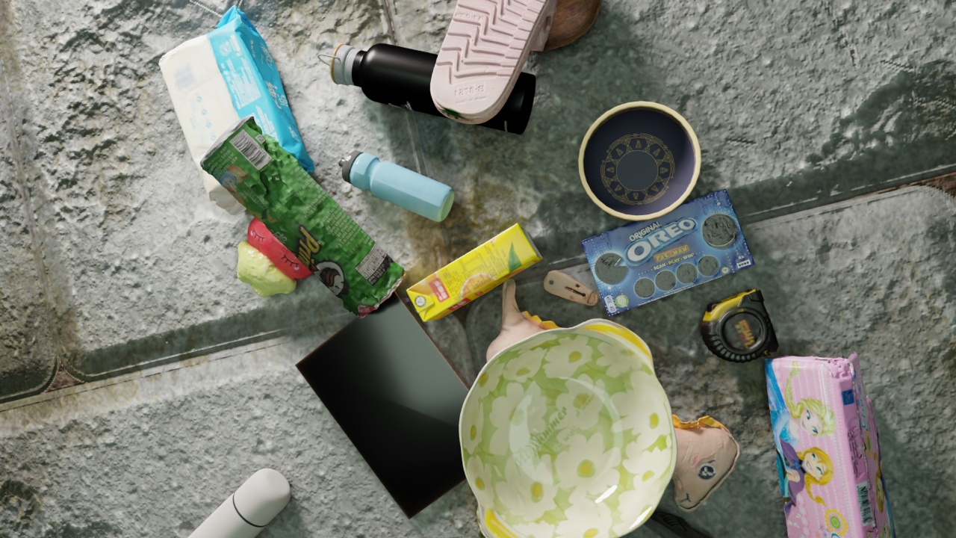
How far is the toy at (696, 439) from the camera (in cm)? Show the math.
Edge pixels: (501, 299), (730, 475)
Physical size: about 28.5 cm
Apparent size = sqrt((730 - 501)^2 + (475 - 299)^2) = 289 px
Focal length: about 690 px
Depth = focal length * physical size / apparent size = 690 * 28.5 / 289 = 68.0 cm
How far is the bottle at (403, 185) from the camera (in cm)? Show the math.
Edge pixels: (339, 161), (451, 207)
Physical size: about 12.9 cm
Apparent size = sqrt((451 - 339)^2 + (207 - 161)^2) = 121 px
Depth = focal length * physical size / apparent size = 690 * 12.9 / 121 = 73.6 cm
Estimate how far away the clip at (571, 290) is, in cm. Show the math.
Edge pixels: (544, 278), (598, 298)
Physical size: about 5.9 cm
Apparent size = sqrt((598 - 544)^2 + (298 - 278)^2) = 58 px
Depth = focal length * physical size / apparent size = 690 * 5.9 / 58 = 70.2 cm
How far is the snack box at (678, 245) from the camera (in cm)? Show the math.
Edge pixels: (594, 281), (741, 227)
Physical size: about 15.6 cm
Apparent size = sqrt((741 - 594)^2 + (281 - 227)^2) = 157 px
Depth = focal length * physical size / apparent size = 690 * 15.6 / 157 = 68.6 cm
